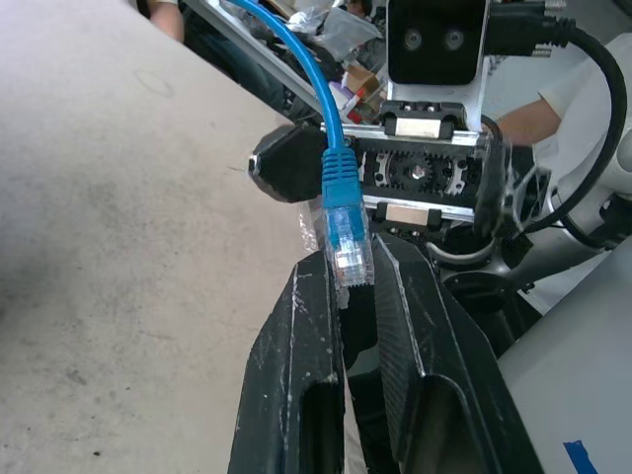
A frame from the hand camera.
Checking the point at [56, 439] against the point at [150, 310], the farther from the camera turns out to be the point at [150, 310].
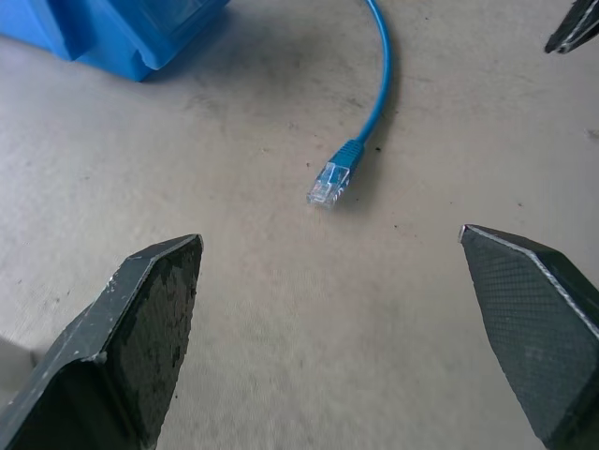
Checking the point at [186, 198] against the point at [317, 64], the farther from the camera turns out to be the point at [317, 64].
